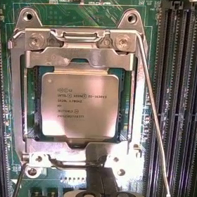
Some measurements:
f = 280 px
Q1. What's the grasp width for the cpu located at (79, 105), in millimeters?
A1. The cpu located at (79, 105): about 45 millimeters.

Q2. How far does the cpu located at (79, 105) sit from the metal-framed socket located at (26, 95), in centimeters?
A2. It comes to 3.2 centimeters.

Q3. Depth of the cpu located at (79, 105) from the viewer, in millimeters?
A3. I'd estimate 159 millimeters.

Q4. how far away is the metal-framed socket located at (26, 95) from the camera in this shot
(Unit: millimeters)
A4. Roughly 161 millimeters from the viewpoint.

